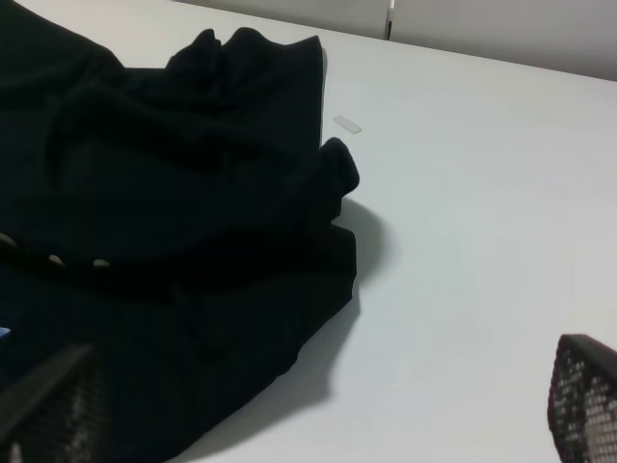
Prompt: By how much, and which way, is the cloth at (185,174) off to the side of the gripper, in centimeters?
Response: 10.1 to the left

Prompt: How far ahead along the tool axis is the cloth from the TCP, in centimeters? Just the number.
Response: 35.3

